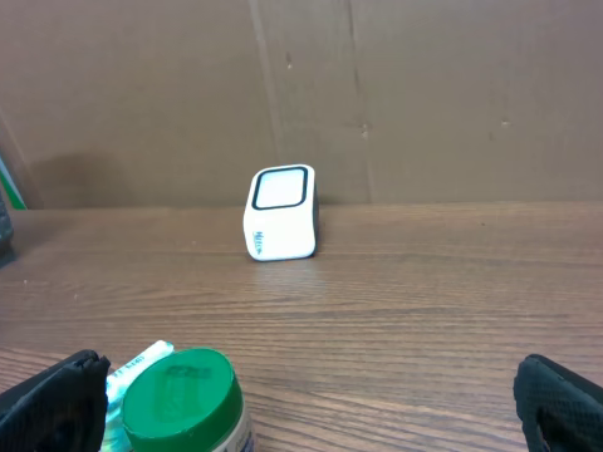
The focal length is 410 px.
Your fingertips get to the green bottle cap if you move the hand 0.079 meters left, 0.115 meters down and 0.091 meters forward.
